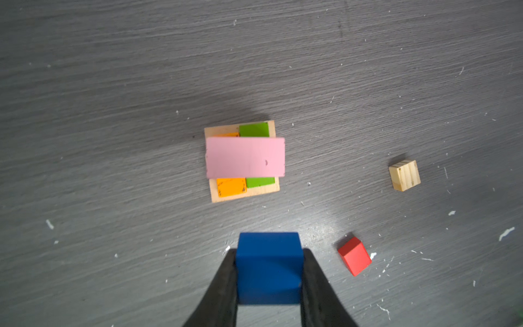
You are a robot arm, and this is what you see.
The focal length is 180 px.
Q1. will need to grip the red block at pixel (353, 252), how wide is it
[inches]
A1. 1.2 in, roughly.

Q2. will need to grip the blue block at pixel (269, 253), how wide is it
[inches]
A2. 1.1 in, roughly.

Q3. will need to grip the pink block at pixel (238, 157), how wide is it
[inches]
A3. 1.1 in, roughly.

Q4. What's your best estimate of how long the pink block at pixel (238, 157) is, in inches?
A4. close to 2.3 in

